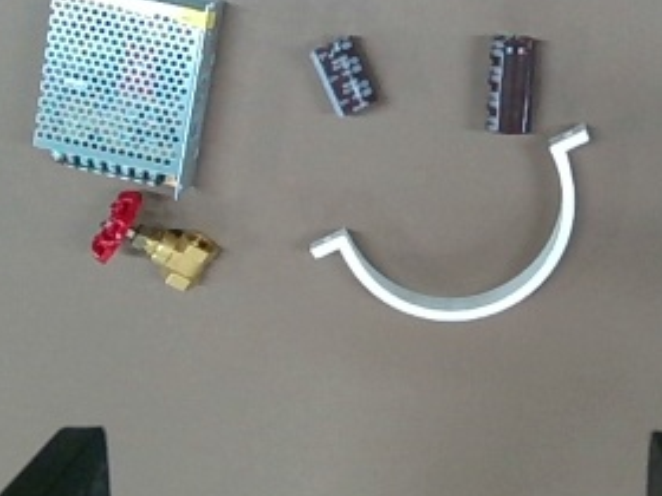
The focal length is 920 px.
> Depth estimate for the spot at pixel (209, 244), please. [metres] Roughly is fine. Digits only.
0.65
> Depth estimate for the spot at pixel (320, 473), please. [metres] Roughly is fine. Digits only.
0.70
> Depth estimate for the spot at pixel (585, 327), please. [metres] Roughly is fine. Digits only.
0.63
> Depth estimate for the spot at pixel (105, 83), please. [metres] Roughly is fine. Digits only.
0.60
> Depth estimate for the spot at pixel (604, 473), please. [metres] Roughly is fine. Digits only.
0.66
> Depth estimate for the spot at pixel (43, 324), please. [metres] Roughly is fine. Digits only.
0.69
